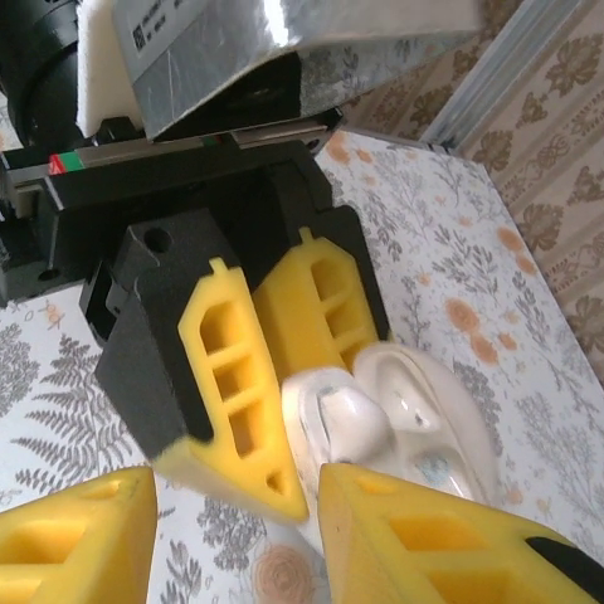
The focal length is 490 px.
Within 0.03 m, is the end effector aimed at the case located at x=419, y=422? True or false?
false
Along the gripper's axis, how far is the case located at x=419, y=422 ahead of the jaws? In metres, please. Roughly is fine.
0.02
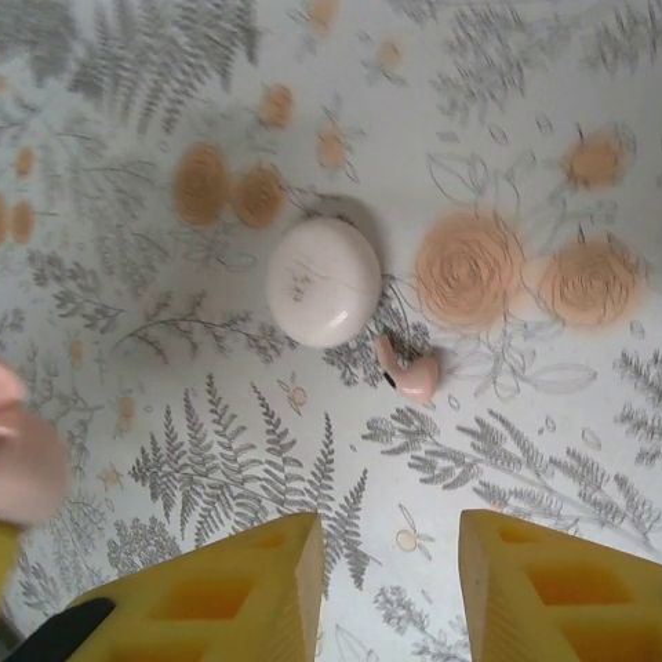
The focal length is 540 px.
Within 0.01 m, is the end effector aimed at the round pale disc? True or false?
false
Along the gripper's axis, how far is the round pale disc ahead of the jaws? In metres, please. Roughly is fine.
0.12
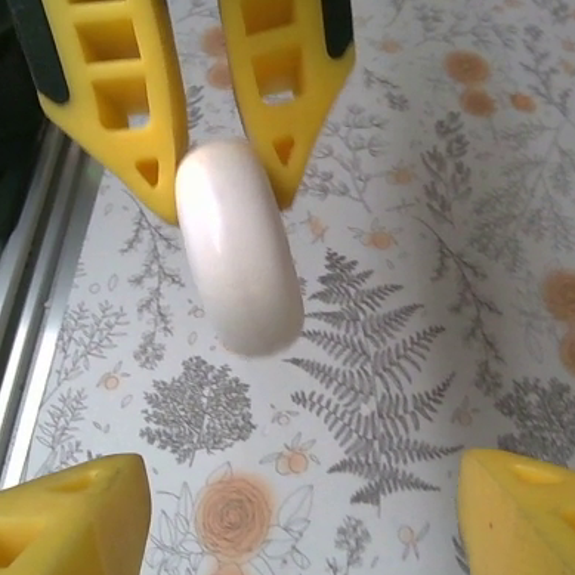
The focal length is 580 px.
Along the gripper's axis, how far is the case ahead of the jaws? In metres, please. Roughly is fine.
0.03
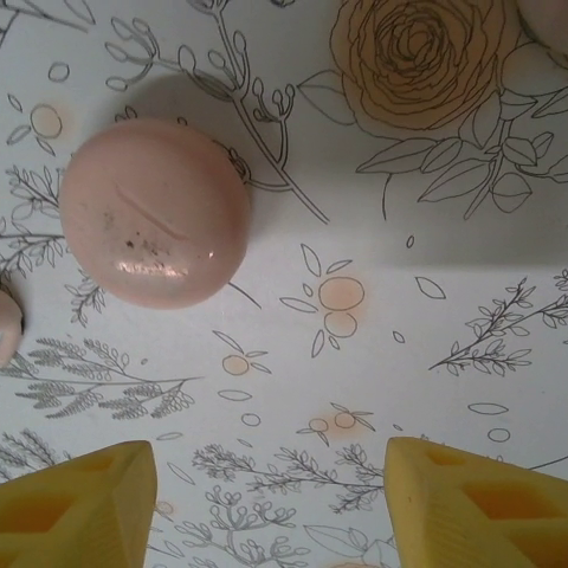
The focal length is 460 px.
Along the gripper's axis, how far is the pink case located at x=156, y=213 ahead of the jaws? In metres, please. Roughly is fine.
0.04
